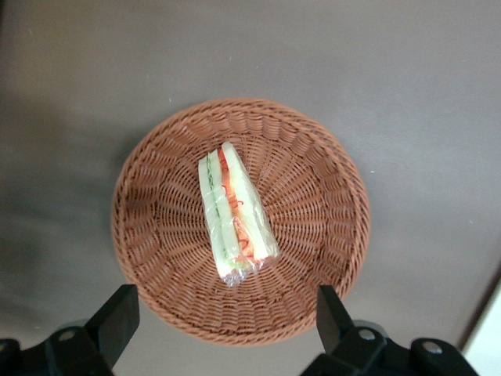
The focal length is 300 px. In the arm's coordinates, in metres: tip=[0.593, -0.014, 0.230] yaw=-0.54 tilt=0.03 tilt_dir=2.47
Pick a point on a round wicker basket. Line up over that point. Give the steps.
Round wicker basket: pixel (307, 180)
Where the gripper would land: (242, 226)
Offset right in the picture ≈ 0.074 m
Offset up in the picture ≈ 0.030 m
Picture right, in the arm's axes = (cos(yaw), sin(yaw)) = (cos(-0.54), sin(-0.54)) = (0.858, -0.514)
Picture up, in the arm's axes = (-sin(yaw), cos(yaw)) = (0.514, 0.858)
Move = offset right × picture right + offset up × picture up = 0.074 × (0.858, -0.514) + 0.030 × (0.514, 0.858) = (0.079, -0.012) m
Target = tip + move = (0.593, -0.014) + (0.079, -0.012) = (0.672, -0.026) m
Length of the move = √(0.079² + (-0.012)²) = 0.080 m
Lined up before moving (within 0.02 m)? 0.080 ≥ 0.02, so no
